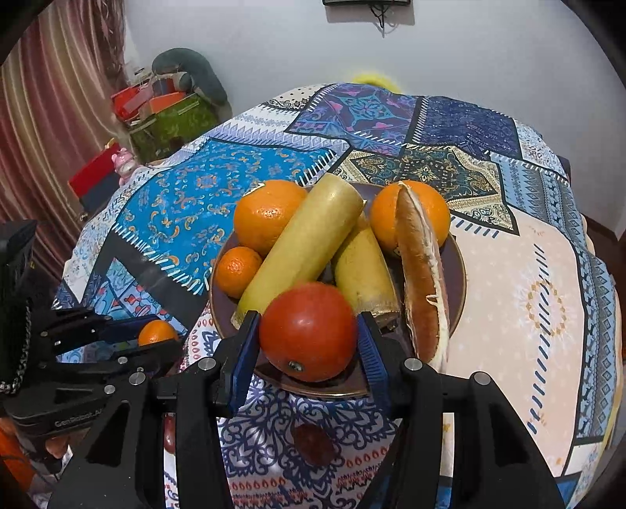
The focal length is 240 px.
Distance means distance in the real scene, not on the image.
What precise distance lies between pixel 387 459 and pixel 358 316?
3.38 inches

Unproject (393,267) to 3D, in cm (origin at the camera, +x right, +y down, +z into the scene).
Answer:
(6.7, 0.6, 17.6)

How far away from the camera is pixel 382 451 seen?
10.1 centimetres

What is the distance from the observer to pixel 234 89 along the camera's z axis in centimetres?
117.9

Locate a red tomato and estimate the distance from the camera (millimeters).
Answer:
(309,329), 95 millimeters

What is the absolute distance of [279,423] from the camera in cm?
12.3

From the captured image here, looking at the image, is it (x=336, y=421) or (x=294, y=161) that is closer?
(x=336, y=421)

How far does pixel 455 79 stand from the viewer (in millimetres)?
737

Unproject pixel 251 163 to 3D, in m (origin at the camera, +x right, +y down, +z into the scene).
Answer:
(-0.080, -0.142, 0.331)

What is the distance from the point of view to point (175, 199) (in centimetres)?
26.6

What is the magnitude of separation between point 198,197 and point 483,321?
1.041ft

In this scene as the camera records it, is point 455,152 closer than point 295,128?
Yes

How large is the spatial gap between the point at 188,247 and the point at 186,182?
0.107 m

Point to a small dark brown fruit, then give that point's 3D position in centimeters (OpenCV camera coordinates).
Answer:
(313, 444), at (0.4, 10.0, 10.3)

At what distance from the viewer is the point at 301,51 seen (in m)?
0.902

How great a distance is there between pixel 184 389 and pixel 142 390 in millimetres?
16

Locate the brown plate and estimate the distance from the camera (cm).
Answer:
(458,270), 14.9 cm

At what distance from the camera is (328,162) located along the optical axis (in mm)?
309

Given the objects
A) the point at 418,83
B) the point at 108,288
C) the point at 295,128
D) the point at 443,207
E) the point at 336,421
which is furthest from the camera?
the point at 418,83

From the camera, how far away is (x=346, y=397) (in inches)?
4.97
